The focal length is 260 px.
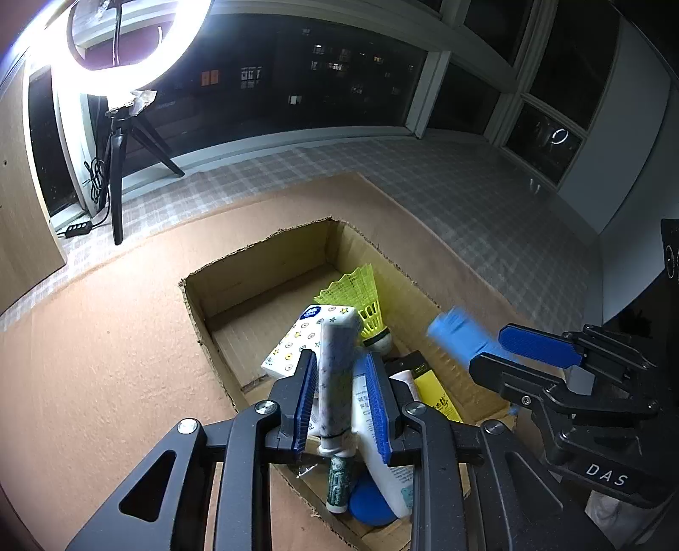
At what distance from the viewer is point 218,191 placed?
1.200 feet

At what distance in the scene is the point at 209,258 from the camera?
0.28 metres

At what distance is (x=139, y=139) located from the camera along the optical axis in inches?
10.80

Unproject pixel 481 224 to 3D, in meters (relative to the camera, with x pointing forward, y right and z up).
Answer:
(0.437, 0.269, 0.124)

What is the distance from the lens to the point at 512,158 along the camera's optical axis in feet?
3.20

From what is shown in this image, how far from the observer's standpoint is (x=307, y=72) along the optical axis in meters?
0.41

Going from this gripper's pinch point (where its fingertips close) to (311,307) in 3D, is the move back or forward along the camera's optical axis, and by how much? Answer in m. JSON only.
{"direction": "forward", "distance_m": 0.071}

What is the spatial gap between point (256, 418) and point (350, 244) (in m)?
0.20

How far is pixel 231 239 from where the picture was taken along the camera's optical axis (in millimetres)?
301

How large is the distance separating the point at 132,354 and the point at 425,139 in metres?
0.92

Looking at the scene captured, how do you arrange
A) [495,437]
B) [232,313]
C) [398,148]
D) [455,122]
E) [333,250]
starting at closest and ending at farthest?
[495,437]
[232,313]
[333,250]
[398,148]
[455,122]

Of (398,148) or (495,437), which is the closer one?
(495,437)

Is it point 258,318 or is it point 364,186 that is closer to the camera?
point 258,318

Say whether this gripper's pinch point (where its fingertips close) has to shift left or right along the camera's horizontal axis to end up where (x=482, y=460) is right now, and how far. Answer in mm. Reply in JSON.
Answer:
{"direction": "right", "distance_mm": 42}

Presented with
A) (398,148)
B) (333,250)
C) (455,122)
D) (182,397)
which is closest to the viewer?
(182,397)

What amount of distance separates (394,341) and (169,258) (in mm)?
274

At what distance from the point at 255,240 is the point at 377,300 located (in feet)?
0.57

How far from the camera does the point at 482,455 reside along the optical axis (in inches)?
2.22

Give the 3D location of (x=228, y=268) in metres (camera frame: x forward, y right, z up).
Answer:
(0.215, -0.099, 0.019)

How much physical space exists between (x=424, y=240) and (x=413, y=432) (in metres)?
0.33

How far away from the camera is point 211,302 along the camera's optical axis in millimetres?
222

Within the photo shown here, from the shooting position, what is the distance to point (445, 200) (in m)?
0.46

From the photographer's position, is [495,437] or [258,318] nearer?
[495,437]

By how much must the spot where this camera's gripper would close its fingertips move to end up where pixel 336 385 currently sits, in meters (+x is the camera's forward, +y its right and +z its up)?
(-0.018, -0.002, -0.008)

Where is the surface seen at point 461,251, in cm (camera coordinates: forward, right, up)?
(36.9, 18.6, 5.9)

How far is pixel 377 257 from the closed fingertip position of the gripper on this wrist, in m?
0.12

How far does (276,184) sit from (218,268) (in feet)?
0.80
